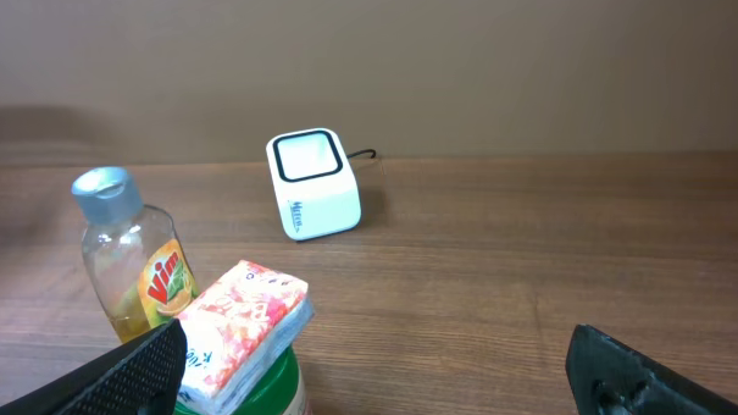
Question: Which way, right or left, should you tell someone standing behind the camera and facing the same way to turn so the bottle near column 138, row 270 is straight ahead?
Answer: left

Question: Would it be accurate to say the white cube scanner near column 314, row 181 is farther from the camera than the bottle near column 138, row 270?
Answer: yes

Question: If a tag for the gripper must sit beside it facing away from the white cube scanner near column 314, row 181, should it go on the gripper's right or left side?
Answer: right

Question: If the bottle near column 138, row 270 tows the white cube scanner near column 314, row 181 behind it, which way is the pair heading in the image, left or right?
Answer: left

